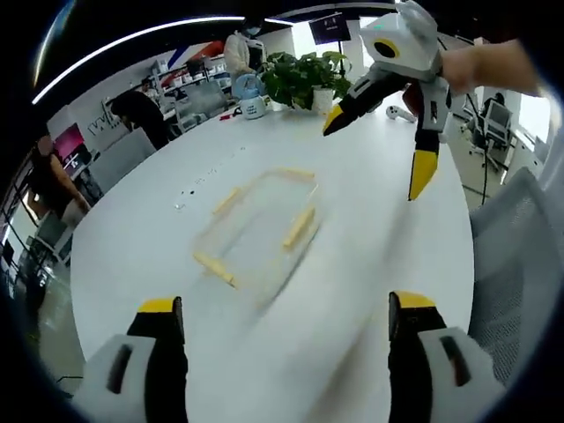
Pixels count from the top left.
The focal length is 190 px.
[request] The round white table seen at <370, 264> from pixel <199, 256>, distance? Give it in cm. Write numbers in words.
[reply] twenty-one centimetres
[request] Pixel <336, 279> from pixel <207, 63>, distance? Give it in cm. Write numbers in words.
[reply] four hundred thirty-six centimetres
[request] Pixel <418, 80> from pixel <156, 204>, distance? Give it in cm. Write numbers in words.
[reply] fifty-eight centimetres
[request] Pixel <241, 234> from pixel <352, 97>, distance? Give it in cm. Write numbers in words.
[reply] twenty-six centimetres
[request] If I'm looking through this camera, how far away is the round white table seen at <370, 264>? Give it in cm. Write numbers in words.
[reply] twenty-three centimetres
